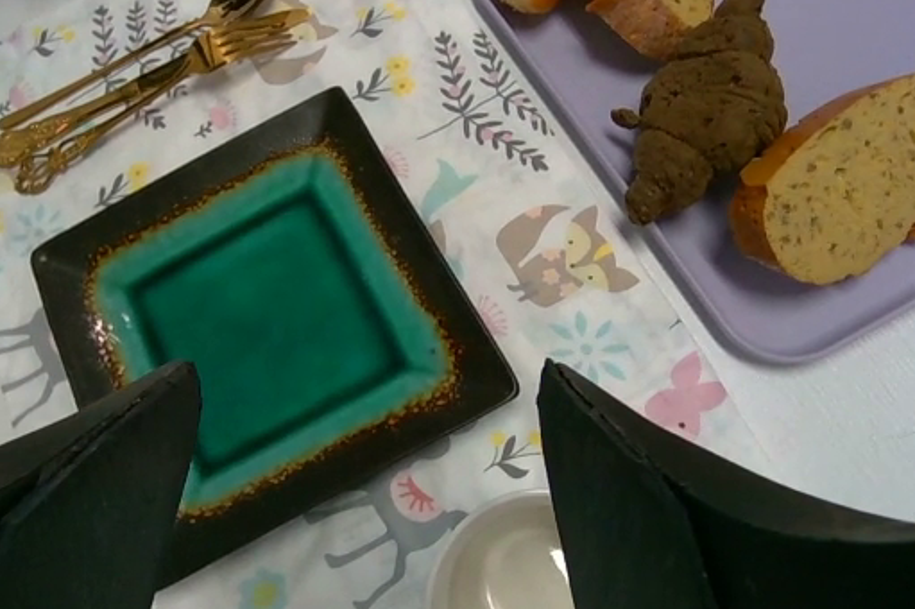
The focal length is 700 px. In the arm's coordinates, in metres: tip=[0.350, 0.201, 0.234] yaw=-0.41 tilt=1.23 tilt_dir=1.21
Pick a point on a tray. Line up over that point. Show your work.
Tray: at (869, 4)
Spot straight below the gripper: (445, 476)
Offset right in the picture ~ 0.241 m
Offset up in the picture ~ 0.251 m
Picture right, in the arm's axes = (cos(yaw), sin(yaw)) = (cos(-0.41), sin(-0.41)) = (0.917, -0.399)
Picture up, in the arm's axes = (-sin(yaw), cos(yaw)) = (0.399, 0.917)
Move = offset right * picture right + offset up * picture up = 0.241 * (0.917, -0.399) + 0.251 * (0.399, 0.917) = (0.321, 0.134) m
Target = tip + move = (0.350, 0.201) + (0.321, 0.134) = (0.671, 0.335) m
Distance to move = sqrt(0.321**2 + 0.134**2) = 0.348 m
Lined up to begin with (within 0.02 m)? 0.348 >= 0.02, so no
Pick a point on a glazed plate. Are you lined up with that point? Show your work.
Glazed plate: at (280, 264)
Spot straight below the gripper: (445, 476)
Offset right in the picture ~ -0.090 m
Offset up in the picture ~ 0.114 m
Picture right, in the arm's axes = (cos(yaw), sin(yaw)) = (cos(-0.41), sin(-0.41)) = (0.917, -0.399)
Picture up, in the arm's axes = (-sin(yaw), cos(yaw)) = (0.399, 0.917)
Move = offset right * picture right + offset up * picture up = -0.090 * (0.917, -0.399) + 0.114 * (0.399, 0.917) = (-0.037, 0.140) m
Target = tip + move = (0.350, 0.201) + (-0.037, 0.140) = (0.313, 0.341) m
Distance to move = sqrt((-0.037)**2 + 0.140**2) = 0.145 m
Lined up (within 0.02 m)? 0.145 >= 0.02, so no
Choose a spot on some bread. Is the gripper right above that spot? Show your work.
Bread: at (849, 187)
Spot straight below the gripper: (445, 476)
Offset right in the picture ~ 0.191 m
Offset up in the picture ~ 0.121 m
Picture right, in the arm's axes = (cos(yaw), sin(yaw)) = (cos(-0.41), sin(-0.41)) = (0.917, -0.399)
Picture up, in the arm's axes = (-sin(yaw), cos(yaw)) = (0.399, 0.917)
Move = offset right * picture right + offset up * picture up = 0.191 * (0.917, -0.399) + 0.121 * (0.399, 0.917) = (0.223, 0.035) m
Target = tip + move = (0.350, 0.201) + (0.223, 0.035) = (0.573, 0.236) m
Distance to move = sqrt(0.223**2 + 0.035**2) = 0.226 m
Lined up (within 0.02 m)? 0.226 >= 0.02, so no
